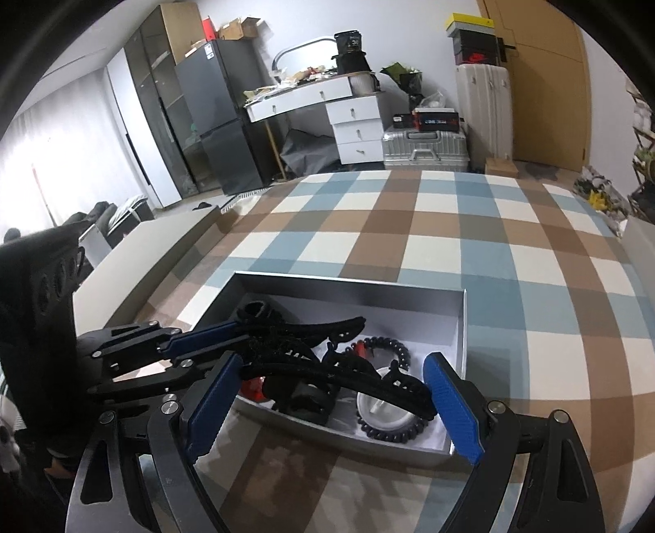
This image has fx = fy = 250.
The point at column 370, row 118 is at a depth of 1.3 m.
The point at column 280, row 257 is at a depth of 0.3 m.
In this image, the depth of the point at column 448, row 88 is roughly 1.3 m.
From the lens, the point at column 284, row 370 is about 0.1 m away.
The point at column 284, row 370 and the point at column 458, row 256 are 0.2 m apart.
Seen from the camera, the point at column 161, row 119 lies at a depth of 1.7 m.
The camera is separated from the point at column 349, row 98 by 1.3 m.
